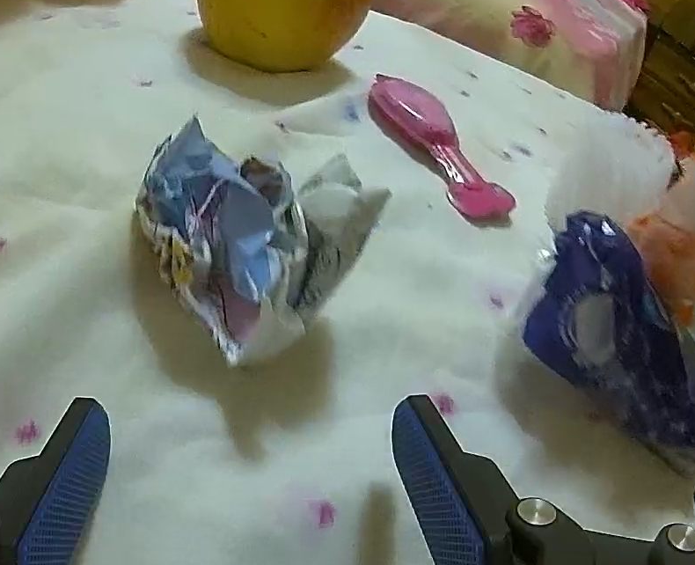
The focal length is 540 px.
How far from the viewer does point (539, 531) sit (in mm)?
75

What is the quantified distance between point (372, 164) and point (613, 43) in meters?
0.743

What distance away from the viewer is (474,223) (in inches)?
8.91

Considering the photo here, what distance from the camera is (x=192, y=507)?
0.369 feet

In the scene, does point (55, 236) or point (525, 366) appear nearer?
point (55, 236)

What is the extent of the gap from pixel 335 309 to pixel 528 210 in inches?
5.27

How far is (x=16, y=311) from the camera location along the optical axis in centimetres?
12.5

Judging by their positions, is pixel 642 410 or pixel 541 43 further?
pixel 541 43

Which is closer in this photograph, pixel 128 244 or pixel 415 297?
pixel 128 244

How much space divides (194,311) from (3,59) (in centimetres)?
18.0

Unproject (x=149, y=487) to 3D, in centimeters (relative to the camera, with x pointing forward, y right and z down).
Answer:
(11.1, -4.4, 4.7)

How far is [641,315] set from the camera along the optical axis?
150 mm

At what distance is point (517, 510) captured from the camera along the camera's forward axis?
0.262 feet

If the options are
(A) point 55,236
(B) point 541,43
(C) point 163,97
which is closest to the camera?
(A) point 55,236

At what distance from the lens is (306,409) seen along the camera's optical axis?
0.463 feet

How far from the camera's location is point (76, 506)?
3.43 inches

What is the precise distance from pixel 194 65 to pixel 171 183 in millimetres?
135

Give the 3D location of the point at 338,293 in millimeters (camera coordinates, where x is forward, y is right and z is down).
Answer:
(173, -3, 3)

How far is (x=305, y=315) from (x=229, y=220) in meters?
0.030

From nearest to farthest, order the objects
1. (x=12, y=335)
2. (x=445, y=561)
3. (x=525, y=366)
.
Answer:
(x=445, y=561)
(x=12, y=335)
(x=525, y=366)

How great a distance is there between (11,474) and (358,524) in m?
0.081

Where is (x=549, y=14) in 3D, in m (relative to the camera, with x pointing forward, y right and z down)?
(0.642, 0.290, -0.355)

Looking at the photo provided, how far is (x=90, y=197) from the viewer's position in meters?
0.163
